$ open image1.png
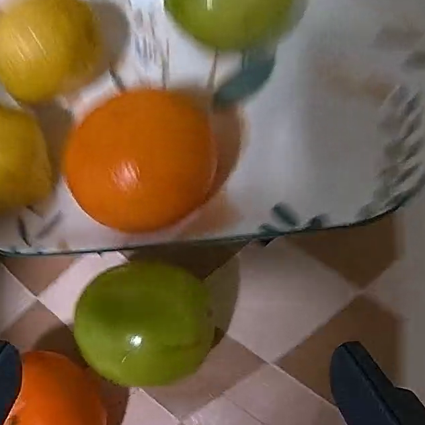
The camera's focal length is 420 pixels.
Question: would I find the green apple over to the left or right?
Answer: left

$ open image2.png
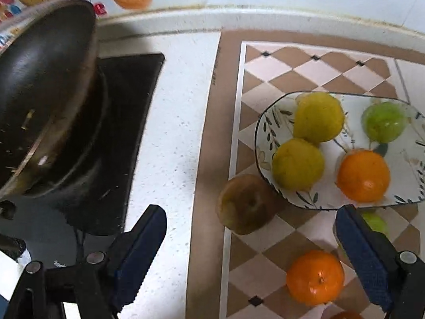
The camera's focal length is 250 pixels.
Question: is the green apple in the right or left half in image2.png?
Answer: right

